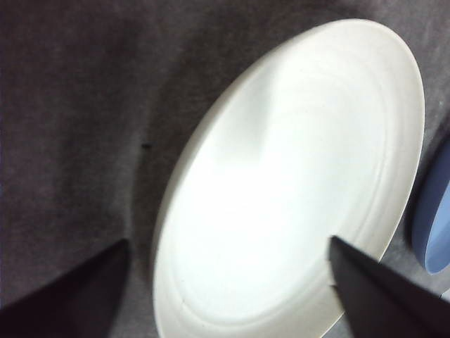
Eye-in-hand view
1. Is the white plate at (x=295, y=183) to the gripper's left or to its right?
The white plate at (x=295, y=183)? right.
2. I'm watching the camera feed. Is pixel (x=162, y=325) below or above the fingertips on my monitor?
Pixel (x=162, y=325) appears below the fingertips in the shot.
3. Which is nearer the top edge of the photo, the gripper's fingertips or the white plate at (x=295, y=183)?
The white plate at (x=295, y=183) is nearer the top of the photo than the gripper's fingertips.
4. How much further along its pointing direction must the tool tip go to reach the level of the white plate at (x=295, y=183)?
Roughly 63 millimetres.
